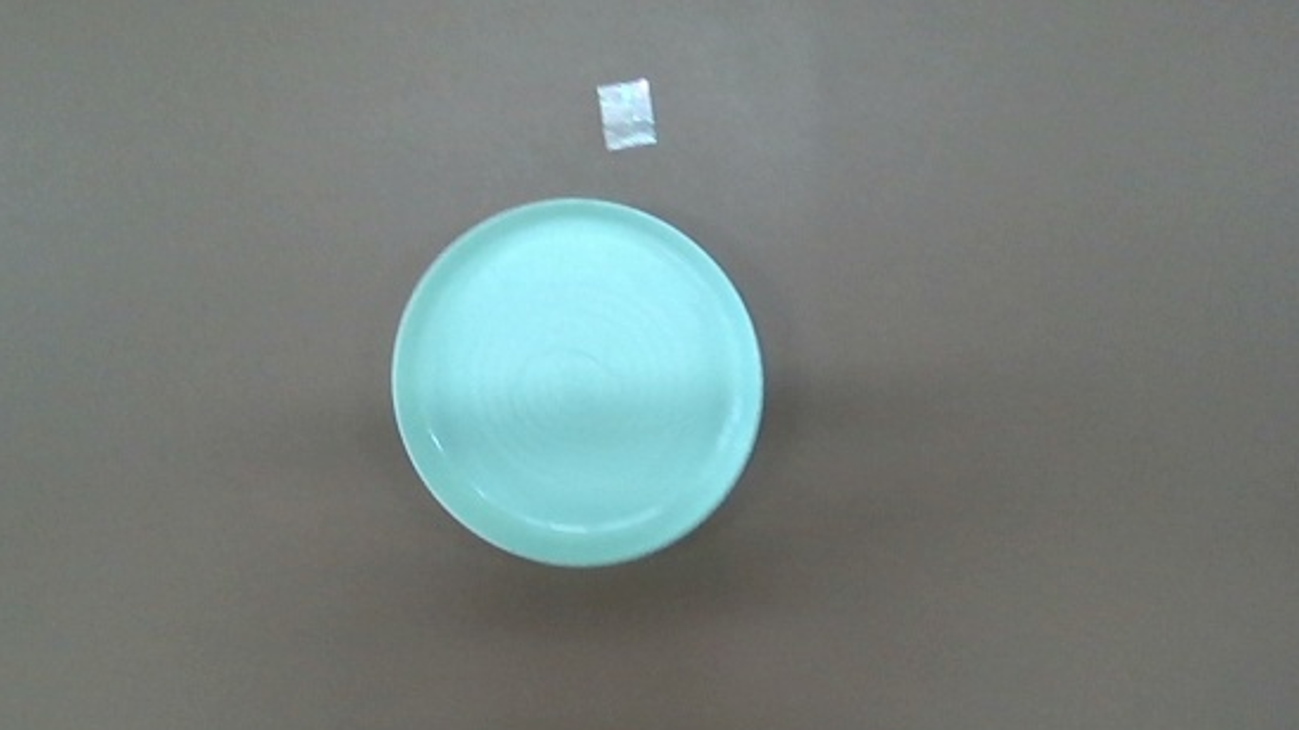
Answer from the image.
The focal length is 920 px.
Is the light blue plate small enough across to fit a 11 centimeters opening? (yes/no)

no

Quick one: depth of the light blue plate (cm)?

Somewhere near 47.4 centimeters.

How far is the small pale scrap from where the picture was taken (cm)?

44.3 centimeters, roughly.

How far is the small pale scrap @ <626, 107> from the light blue plate @ <579, 382> (cm)?

Roughly 13.6 centimeters.

